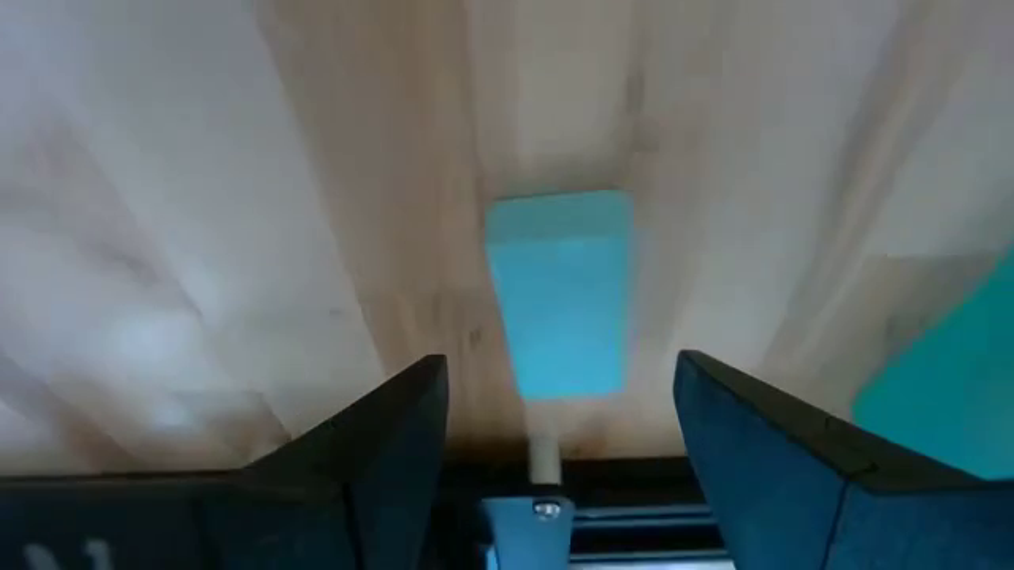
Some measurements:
Q: open gripper how much for the teal block at x=558, y=236? Tell me briefly.
A: The physical width of the teal block at x=558, y=236 comes out to 3.1 centimetres.
Q: Along the viewing direction, how far away is the teal block at x=558, y=236? Tell me briefly.
A: The distance between the lens and the teal block at x=558, y=236 is 11.2 centimetres.
